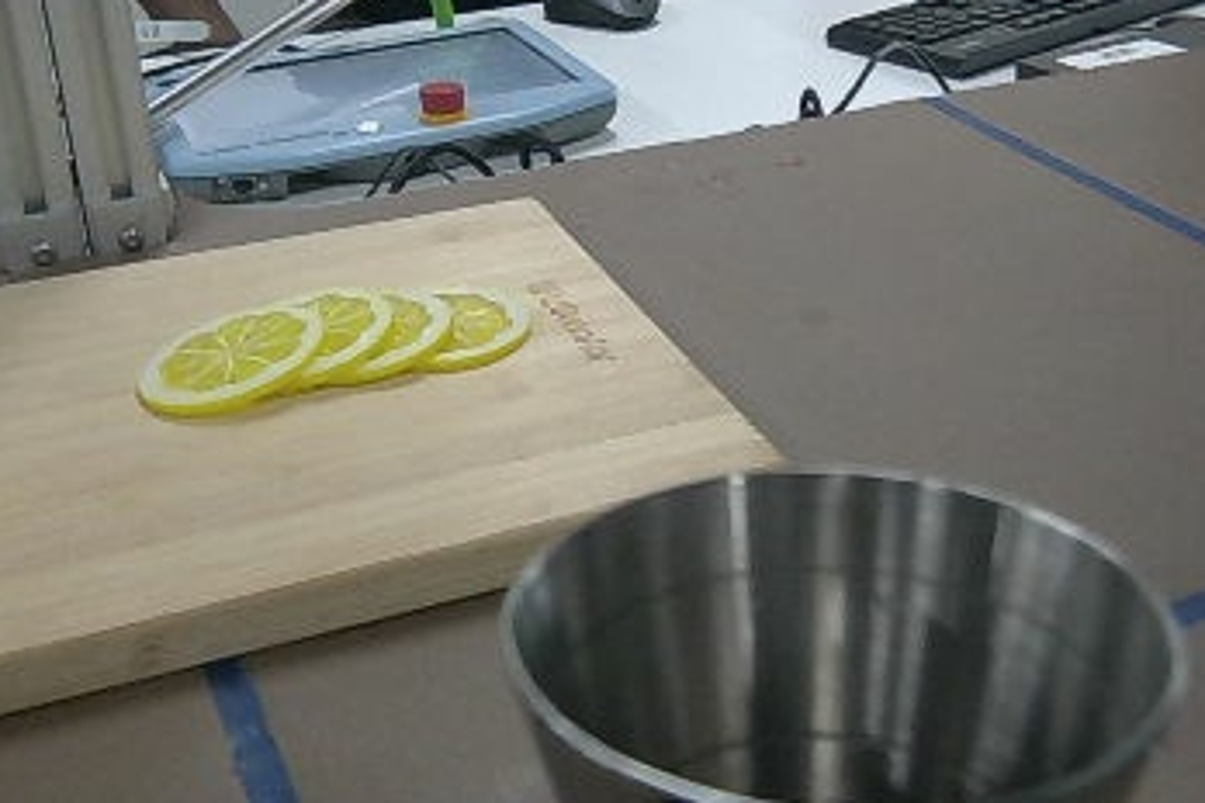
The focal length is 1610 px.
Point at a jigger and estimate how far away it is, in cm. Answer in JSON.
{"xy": [846, 711], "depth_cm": 14.7}
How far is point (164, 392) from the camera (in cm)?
49.1
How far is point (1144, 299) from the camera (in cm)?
58.5
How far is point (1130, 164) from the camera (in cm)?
71.4
